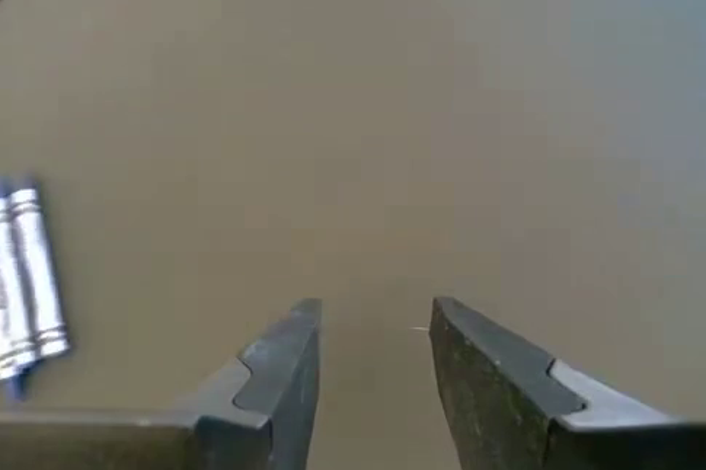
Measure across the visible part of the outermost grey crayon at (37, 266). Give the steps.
Real size ≈ 8.2 cm
Edges: (21, 184), (55, 354)
Size in the image = sqrt((55 - 21)^2 + (354 - 184)^2) = 173 px
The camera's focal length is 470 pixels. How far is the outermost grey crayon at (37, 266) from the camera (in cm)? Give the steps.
Distance from the camera = focal length * real size / size in the image = 470 * 8.2 / 173 = 22.3 cm
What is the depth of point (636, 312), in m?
0.19
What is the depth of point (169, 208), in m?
0.21
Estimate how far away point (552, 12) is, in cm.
21.2
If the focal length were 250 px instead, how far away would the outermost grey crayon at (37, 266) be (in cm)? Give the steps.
Distance from the camera = focal length * real size / size in the image = 250 * 8.2 / 173 = 11.8 cm
